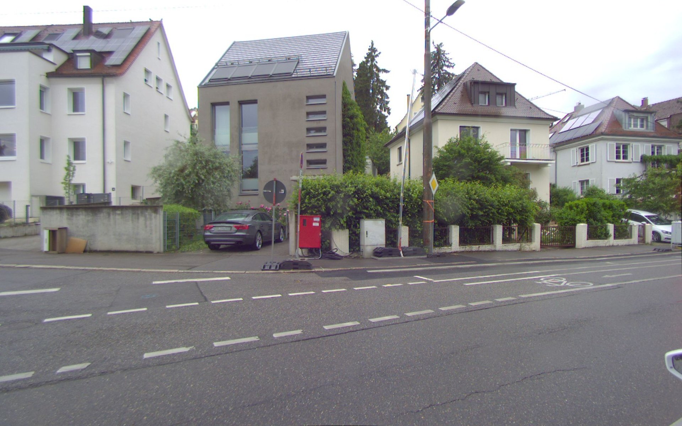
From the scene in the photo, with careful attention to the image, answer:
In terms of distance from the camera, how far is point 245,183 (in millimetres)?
19430

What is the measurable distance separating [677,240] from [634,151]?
17550mm

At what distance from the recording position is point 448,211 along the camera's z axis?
13380 mm

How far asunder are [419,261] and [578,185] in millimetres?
31032

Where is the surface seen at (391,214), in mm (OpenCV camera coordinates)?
(1752, -29, 12631)

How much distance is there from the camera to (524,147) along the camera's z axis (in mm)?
25209

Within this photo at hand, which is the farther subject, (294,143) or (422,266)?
(294,143)

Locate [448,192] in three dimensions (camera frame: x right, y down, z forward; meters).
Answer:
(4.06, -0.87, 13.59)

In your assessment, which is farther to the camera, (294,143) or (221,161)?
(294,143)

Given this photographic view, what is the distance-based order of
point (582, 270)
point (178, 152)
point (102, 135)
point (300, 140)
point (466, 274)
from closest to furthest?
1. point (466, 274)
2. point (582, 270)
3. point (178, 152)
4. point (300, 140)
5. point (102, 135)

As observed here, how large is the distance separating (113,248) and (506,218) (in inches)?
605

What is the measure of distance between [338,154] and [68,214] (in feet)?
41.5

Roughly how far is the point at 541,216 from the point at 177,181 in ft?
75.1

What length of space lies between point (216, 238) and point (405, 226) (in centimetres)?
652

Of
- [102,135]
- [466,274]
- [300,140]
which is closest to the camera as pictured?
[466,274]

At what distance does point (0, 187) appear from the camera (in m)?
21.2

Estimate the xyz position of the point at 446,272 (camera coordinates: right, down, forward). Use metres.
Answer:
(2.63, 1.39, 8.97)

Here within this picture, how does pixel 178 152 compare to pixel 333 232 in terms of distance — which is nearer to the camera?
pixel 333 232

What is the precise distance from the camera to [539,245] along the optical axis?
1769cm

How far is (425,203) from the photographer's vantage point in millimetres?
12517

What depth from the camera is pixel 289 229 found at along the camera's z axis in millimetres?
11263

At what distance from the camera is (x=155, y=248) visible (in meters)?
11.6

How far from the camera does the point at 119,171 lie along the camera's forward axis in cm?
2241
